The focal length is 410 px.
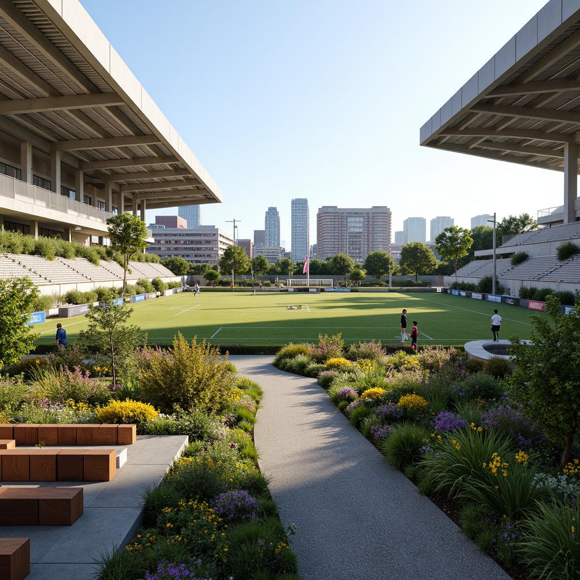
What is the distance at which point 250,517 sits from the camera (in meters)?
5.42

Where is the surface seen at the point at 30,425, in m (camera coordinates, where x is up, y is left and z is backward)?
(-2.38, 4.57, -7.23)

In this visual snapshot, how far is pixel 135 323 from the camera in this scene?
29.2m

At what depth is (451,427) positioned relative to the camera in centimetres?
782

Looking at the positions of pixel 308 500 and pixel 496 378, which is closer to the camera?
pixel 308 500

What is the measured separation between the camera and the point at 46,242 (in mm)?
38000

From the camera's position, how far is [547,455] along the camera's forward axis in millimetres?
6820

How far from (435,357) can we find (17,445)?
40.0 ft

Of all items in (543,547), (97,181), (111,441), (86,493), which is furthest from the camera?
(97,181)

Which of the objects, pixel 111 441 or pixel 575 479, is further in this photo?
pixel 111 441

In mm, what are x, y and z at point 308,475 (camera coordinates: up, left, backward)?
(-3219, -319, -7133)

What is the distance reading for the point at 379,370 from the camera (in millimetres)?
13055

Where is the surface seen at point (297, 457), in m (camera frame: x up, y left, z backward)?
(-3.22, -0.14, -7.91)

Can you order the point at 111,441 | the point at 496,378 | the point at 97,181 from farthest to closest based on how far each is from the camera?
1. the point at 97,181
2. the point at 496,378
3. the point at 111,441

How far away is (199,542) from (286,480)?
8.04ft

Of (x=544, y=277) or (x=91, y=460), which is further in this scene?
(x=544, y=277)

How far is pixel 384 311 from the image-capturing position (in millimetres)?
36562

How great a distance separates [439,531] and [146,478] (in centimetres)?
420

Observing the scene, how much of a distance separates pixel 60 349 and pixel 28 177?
33.0 meters

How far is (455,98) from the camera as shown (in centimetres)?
3975

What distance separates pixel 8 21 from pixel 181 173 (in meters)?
30.7

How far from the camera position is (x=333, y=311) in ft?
123

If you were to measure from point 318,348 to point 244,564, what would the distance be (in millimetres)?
12927
